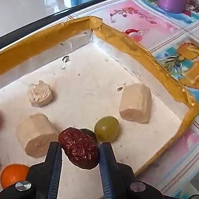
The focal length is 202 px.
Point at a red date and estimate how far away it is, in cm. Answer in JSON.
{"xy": [79, 147], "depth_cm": 11.7}
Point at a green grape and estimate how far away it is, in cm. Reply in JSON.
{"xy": [106, 128], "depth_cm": 18.6}
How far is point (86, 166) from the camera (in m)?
0.116
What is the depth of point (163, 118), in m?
0.203
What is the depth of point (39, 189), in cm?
7.8
